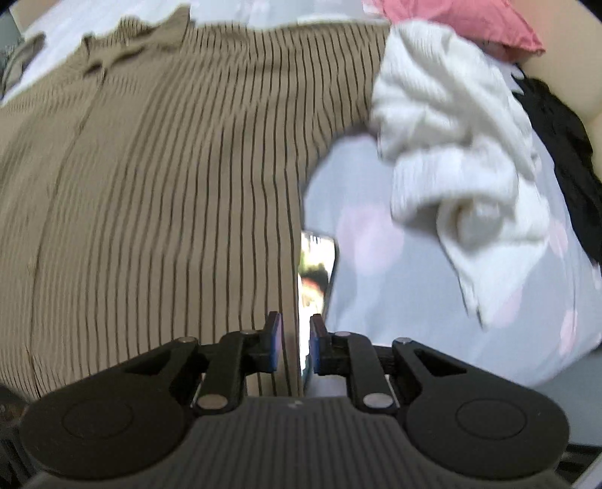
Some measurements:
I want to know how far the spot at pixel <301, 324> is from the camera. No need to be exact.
~23 cm
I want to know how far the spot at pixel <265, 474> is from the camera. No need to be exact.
~4 cm
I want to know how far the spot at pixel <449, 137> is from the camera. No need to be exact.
~25 cm
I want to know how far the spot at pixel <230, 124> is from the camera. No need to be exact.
~30 cm
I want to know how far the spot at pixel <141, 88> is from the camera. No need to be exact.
~30 cm
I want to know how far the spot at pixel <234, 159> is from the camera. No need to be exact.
~29 cm
